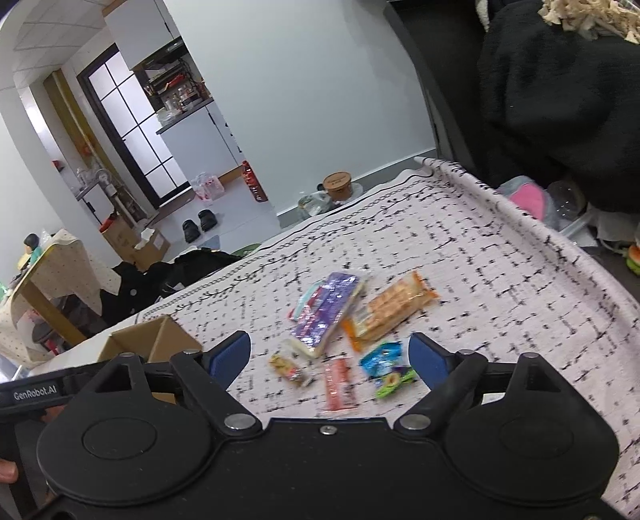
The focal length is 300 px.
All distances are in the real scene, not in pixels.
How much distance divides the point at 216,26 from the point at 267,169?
0.753 meters

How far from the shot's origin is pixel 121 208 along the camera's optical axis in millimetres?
2508

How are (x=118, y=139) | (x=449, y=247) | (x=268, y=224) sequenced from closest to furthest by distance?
(x=449, y=247), (x=268, y=224), (x=118, y=139)

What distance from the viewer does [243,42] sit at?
0.987 m

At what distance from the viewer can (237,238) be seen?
5.403 feet

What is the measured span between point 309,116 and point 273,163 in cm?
28.6

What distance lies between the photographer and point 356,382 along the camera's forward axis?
0.943 ft

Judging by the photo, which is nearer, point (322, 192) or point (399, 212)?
point (399, 212)

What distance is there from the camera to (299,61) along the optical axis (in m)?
1.083

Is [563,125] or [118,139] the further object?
[118,139]

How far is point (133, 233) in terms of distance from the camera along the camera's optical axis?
6.126 feet

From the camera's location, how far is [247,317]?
42.8 centimetres

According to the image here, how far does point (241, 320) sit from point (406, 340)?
0.247m

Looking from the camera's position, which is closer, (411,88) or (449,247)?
(449,247)

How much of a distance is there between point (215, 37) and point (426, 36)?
3.614 feet

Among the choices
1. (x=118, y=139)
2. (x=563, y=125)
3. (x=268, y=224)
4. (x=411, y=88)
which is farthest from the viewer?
(x=118, y=139)

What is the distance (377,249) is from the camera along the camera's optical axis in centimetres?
40.5

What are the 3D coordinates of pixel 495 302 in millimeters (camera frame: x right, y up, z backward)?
(171, -40, -273)

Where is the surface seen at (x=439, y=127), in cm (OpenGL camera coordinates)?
(54.5, 67.2, -129.7)

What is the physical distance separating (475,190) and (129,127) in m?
3.305

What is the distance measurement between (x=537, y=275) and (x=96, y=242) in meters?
2.072

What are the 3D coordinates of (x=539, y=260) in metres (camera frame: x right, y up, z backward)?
(0.231, 0.004, -0.270)

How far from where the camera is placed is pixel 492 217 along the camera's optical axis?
34.9cm
